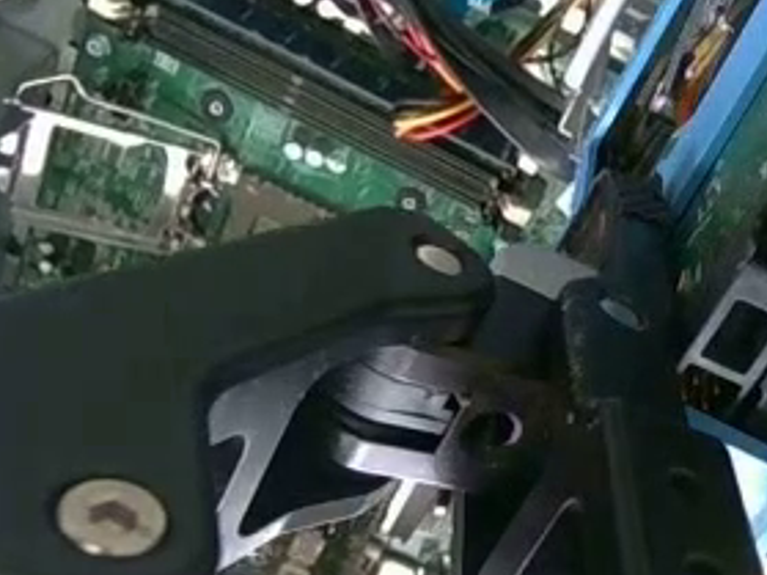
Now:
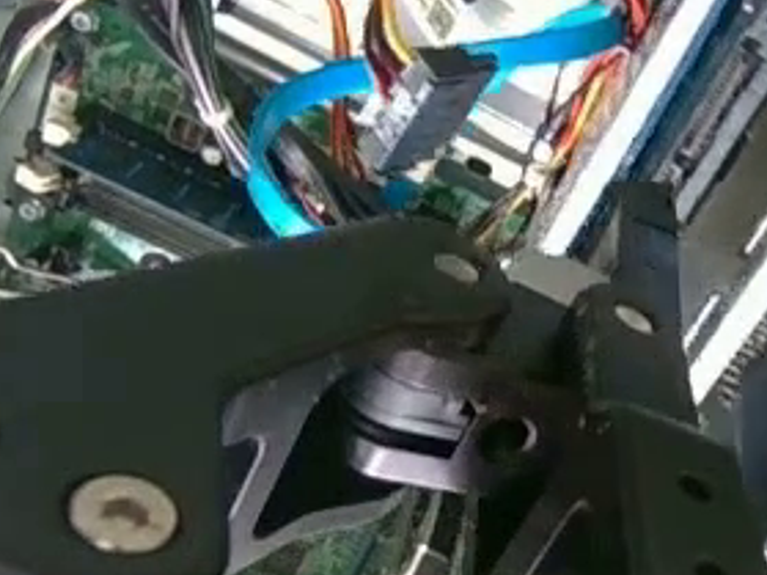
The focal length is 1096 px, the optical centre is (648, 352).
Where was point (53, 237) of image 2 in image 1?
[118, 73]
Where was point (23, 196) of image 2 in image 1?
[92, 29]
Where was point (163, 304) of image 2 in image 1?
on the gripper
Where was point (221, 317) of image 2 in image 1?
on the gripper
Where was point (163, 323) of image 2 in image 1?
on the gripper
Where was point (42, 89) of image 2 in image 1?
out of view
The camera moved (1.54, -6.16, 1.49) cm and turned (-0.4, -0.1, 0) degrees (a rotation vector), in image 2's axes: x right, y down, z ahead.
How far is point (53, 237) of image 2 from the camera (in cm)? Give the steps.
In image 1: (118, 73)
Lens distortion: small
Without the rotation = (118, 73) rotated by (0.4, 0.1, 0) degrees = (119, 65)
Shift in y = 65 - 237 = -172 px
Pixels from centre = 65 - 352 = -287 px
Depth = (focal length * move down - pixels from centre * move ahead) / shift = (1096 * (-6.16) - (-287) * 1.49) / (-172) = (-6751.36 - (-427.63)) / (-172) = -6323.73 / (-172) = 36.8 cm
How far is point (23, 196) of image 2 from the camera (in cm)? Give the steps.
In image 1: (92, 29)
Lens distortion: too large to triangulate
Depth ≈ 36.1 cm
